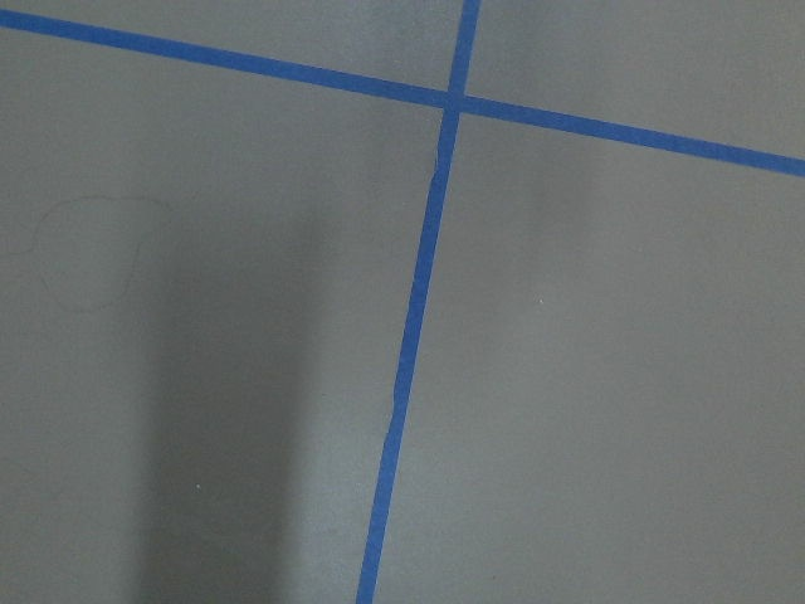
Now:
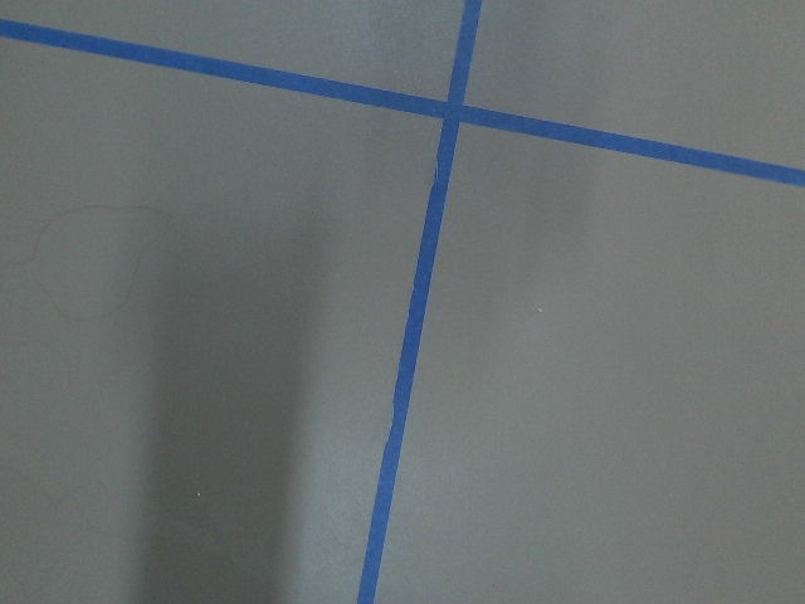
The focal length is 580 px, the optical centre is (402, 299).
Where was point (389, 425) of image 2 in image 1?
[389, 417]
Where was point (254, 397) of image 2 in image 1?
[254, 388]
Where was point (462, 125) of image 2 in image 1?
[462, 115]
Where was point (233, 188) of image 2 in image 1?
[232, 178]
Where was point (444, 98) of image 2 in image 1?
[445, 88]
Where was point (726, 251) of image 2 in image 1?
[728, 241]
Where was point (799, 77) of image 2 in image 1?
[801, 67]
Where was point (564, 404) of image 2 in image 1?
[564, 396]
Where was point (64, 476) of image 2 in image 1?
[63, 468]
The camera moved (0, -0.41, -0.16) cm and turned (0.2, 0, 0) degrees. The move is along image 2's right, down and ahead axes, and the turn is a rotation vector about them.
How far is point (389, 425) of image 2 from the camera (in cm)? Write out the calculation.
In image 1: (389, 417)
Lens distortion: small
Corrected for the turn = (389, 417) rotated by (-0.2, 0, 0) degrees = (389, 419)
Disparity in y = 419 - 425 = -6 px, too small to triangulate
Depth ≈ 35.3 cm
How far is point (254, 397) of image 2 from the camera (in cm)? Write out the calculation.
In image 1: (254, 388)
Lens distortion: small
Corrected for the turn = (254, 388) rotated by (-0.2, 0, 0) degrees = (254, 390)
Disparity in y = 390 - 397 = -7 px, too small to triangulate
Depth ≈ 35.0 cm
